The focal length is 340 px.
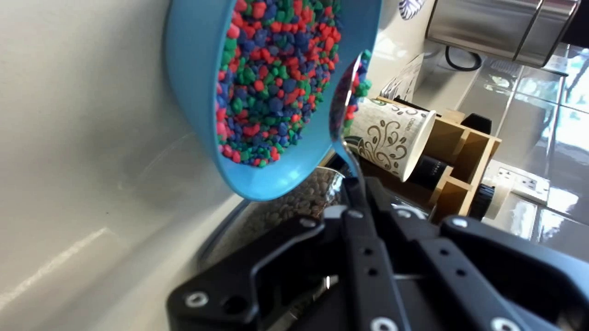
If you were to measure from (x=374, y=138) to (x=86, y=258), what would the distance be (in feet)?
0.962

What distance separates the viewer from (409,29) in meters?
0.563

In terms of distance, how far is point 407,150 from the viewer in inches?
14.33

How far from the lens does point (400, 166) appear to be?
37.6 cm

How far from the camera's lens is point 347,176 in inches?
17.26

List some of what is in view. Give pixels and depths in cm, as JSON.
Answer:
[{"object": "blue bowl", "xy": [195, 69], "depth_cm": 14.7}, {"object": "metal spoon", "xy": [340, 108], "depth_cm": 17.1}]

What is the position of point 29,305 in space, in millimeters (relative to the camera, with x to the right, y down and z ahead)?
(-141, 74, 179)

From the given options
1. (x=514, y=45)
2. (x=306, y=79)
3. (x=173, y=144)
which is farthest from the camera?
(x=514, y=45)

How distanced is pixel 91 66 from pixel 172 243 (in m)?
0.149

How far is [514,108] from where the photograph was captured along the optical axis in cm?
82.9

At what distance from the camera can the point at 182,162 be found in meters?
0.234

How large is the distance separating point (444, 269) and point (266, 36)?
0.162 meters

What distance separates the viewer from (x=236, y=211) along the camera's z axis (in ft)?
1.052

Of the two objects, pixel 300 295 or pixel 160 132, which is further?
pixel 160 132

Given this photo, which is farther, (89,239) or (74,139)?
(89,239)

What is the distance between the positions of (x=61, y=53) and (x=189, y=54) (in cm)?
5.2

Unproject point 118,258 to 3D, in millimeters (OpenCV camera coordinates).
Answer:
(-116, 60, 219)

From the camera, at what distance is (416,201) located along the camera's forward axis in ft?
1.472
